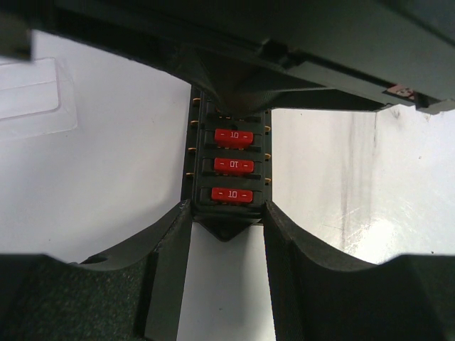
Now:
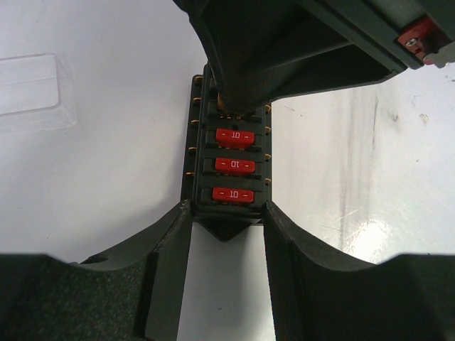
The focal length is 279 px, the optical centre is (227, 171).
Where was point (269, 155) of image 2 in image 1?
[268, 154]
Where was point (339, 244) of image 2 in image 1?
[340, 243]
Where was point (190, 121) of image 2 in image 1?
[190, 121]
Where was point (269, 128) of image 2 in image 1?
[268, 127]
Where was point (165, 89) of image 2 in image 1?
[164, 91]
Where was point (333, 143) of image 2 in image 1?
[333, 142]
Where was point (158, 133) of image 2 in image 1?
[158, 134]
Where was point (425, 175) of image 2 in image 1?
[428, 172]
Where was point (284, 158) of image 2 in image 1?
[284, 157]
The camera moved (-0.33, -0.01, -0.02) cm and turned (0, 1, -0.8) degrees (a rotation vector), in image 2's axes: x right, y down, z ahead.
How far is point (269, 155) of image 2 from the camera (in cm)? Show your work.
Match in image 1: (268, 154)
Lens distortion: small
Corrected for the turn = (268, 154) rotated by (0, -1, 0.8) degrees = (263, 155)
Parallax in x = 263 − 269 = -6 px, too small to triangulate
Estimated depth ≈ 16.2 cm
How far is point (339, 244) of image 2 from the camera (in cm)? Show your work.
Match in image 1: (340, 243)
Lens distortion: small
Corrected for the turn = (340, 243) rotated by (0, -1, 0.8) degrees = (333, 244)
Parallax in x = 333 − 339 = -6 px, too small to triangulate
Estimated depth ≈ 16.8 cm
